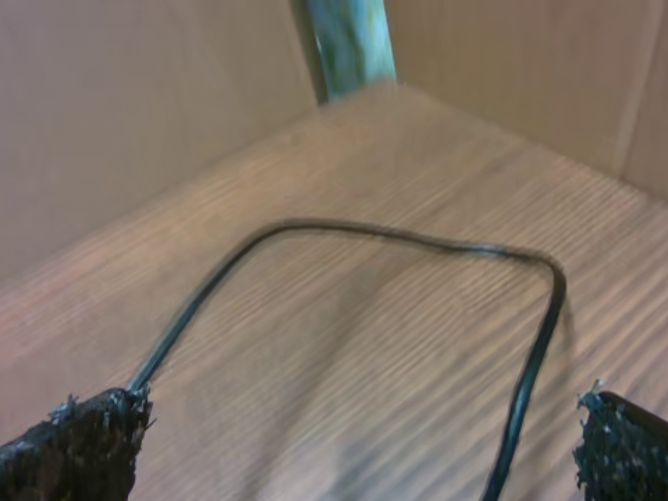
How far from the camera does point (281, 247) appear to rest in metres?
0.287

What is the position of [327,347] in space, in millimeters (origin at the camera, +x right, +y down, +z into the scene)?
(-3, 49, 228)

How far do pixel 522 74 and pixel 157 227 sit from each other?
26.7cm

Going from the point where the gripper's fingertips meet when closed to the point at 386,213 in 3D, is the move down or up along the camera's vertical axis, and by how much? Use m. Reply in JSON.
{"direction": "up", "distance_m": 0.058}

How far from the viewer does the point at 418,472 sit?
0.178m

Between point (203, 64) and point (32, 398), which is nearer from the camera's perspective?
point (32, 398)

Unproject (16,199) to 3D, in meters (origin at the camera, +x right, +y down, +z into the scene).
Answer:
(-0.208, -0.034, 0.312)

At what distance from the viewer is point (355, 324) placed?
0.233 meters

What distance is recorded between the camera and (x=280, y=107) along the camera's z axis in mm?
382

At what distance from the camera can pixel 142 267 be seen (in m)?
0.308

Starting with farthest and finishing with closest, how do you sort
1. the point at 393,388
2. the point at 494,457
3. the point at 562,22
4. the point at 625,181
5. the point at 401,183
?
the point at 401,183 > the point at 625,181 > the point at 562,22 > the point at 393,388 > the point at 494,457

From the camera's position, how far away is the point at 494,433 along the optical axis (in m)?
0.179

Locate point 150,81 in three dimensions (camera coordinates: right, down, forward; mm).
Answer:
(-125, -116, 318)

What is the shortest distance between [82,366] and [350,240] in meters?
0.167

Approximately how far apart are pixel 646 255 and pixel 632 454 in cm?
17.5

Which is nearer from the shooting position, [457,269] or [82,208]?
[457,269]

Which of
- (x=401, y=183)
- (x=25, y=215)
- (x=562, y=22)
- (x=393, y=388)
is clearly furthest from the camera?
(x=25, y=215)

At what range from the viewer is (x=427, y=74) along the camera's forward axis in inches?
13.77

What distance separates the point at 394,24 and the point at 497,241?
20.7 cm

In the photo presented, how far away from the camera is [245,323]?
9.97 inches

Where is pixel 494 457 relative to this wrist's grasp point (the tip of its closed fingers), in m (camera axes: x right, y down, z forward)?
(0.056, 0.047, 0.079)

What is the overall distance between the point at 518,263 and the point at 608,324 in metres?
0.052

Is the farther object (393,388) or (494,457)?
(393,388)

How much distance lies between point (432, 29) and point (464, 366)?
0.241m

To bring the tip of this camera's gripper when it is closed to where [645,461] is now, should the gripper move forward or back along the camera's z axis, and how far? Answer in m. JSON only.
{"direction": "back", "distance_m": 0.022}

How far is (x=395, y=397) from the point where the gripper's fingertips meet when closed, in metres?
0.113

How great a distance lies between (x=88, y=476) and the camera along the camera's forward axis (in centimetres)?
8.1
